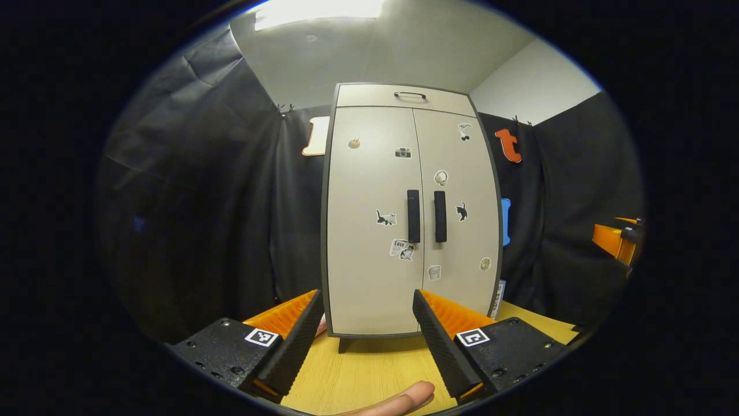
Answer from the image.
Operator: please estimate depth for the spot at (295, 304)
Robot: Roughly 11.3 cm
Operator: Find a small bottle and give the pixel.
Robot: Small bottle not found
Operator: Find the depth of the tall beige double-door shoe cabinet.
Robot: Roughly 42.9 cm
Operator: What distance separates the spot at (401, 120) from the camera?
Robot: Roughly 49.7 cm
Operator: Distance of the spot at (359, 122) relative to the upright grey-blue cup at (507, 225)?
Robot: Not in this picture
